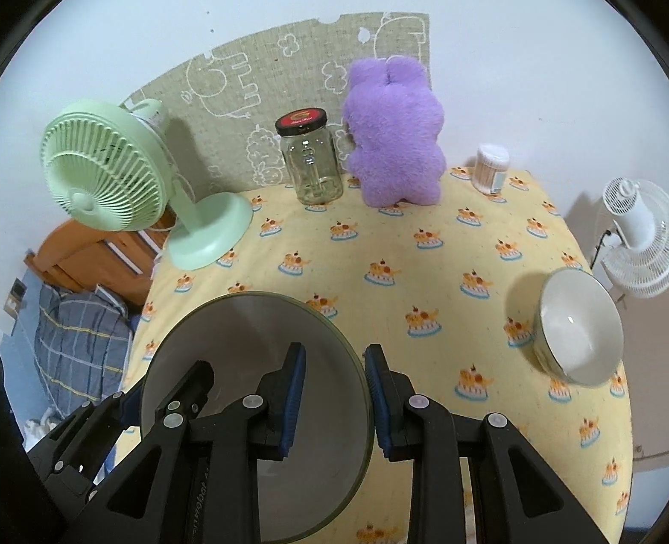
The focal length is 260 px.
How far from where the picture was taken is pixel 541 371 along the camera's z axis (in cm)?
20.4

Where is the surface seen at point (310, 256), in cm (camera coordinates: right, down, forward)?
(-3.2, -2.0, 34.7)

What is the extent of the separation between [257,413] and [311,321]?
2.22 inches

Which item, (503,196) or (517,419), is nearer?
(517,419)

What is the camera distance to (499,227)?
12.68 inches

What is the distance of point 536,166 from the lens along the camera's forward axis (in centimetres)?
39.6

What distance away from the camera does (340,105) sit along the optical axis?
35.1cm

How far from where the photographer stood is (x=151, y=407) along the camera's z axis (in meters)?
0.103

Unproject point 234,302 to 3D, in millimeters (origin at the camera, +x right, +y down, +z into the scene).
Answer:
(-55, 16, 136)

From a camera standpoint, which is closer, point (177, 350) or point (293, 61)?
point (177, 350)

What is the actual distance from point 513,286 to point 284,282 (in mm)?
290

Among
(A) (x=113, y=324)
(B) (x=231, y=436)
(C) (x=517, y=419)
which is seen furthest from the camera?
(A) (x=113, y=324)

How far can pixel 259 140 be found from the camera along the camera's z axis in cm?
39.9

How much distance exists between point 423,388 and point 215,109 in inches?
19.09

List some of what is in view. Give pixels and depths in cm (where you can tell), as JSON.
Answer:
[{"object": "cotton swab box", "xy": [492, 168], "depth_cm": 32.4}, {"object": "white bowl", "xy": [578, 325]}, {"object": "glass jar", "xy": [309, 163]}, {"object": "green desk fan", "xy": [105, 181]}, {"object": "purple plush toy", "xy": [395, 133], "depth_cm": 29.4}]

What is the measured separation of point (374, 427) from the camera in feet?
0.290

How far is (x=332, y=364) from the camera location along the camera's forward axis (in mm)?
117
